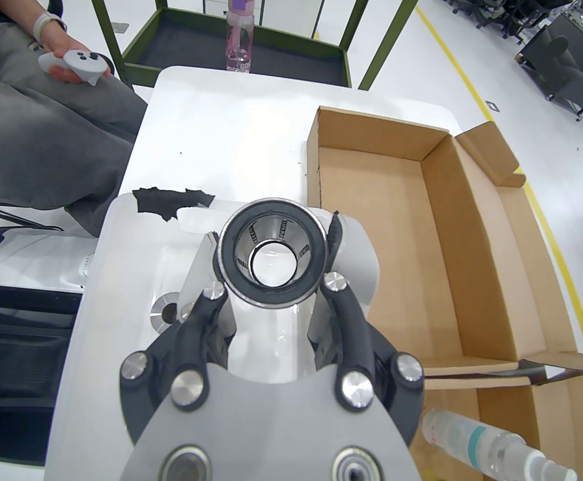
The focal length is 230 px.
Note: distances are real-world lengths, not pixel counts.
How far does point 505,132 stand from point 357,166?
215.4cm

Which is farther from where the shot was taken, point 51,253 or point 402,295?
point 51,253

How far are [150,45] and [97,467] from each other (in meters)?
0.96

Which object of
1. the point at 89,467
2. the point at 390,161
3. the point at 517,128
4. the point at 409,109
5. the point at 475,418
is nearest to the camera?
the point at 89,467

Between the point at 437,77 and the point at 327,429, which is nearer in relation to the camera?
the point at 327,429

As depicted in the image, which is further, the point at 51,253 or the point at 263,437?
the point at 51,253

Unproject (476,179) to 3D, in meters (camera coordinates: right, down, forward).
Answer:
(0.278, -0.091, 0.334)

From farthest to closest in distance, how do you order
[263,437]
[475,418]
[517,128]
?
1. [517,128]
2. [475,418]
3. [263,437]

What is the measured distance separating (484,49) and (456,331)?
3.55 meters

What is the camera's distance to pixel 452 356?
0.28 meters

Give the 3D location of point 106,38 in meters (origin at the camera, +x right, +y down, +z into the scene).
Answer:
(-0.440, -0.481, 0.464)

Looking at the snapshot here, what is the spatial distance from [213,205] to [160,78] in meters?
0.34

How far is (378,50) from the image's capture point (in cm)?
47.6

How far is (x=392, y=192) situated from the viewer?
35.5 cm

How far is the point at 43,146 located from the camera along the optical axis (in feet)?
1.10

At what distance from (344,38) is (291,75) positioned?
24.1 cm

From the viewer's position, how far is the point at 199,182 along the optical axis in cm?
30.7

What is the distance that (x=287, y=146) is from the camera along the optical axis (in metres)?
0.35

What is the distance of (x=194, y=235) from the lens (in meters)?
0.26

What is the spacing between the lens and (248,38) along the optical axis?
0.58m

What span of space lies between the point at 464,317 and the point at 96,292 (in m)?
0.39

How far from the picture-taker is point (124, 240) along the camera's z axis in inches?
7.77

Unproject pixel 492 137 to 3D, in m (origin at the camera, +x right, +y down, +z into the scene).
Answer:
(0.317, -0.162, 0.341)
